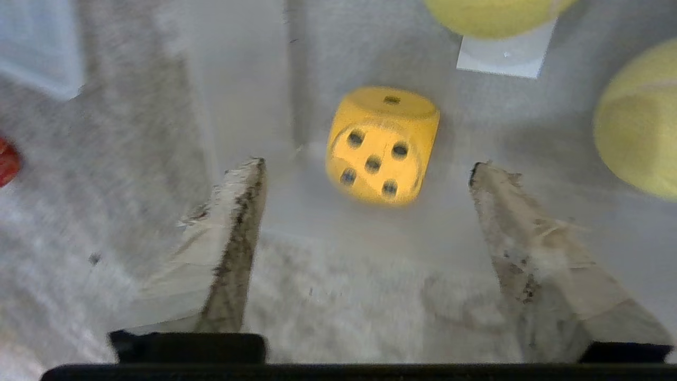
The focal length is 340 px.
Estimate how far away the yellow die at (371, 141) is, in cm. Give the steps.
Real size ≈ 5.2 cm
Edges: (330, 131), (429, 157)
Size in the image = √((429 − 330)² + (157 − 131)²) = 102 px
Depth = focal length × real size ÷ size in the image = 340 × 5.2 ÷ 102 = 17.3 cm
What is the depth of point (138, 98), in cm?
26.9
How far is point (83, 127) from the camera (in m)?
0.305
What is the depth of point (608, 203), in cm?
19.3
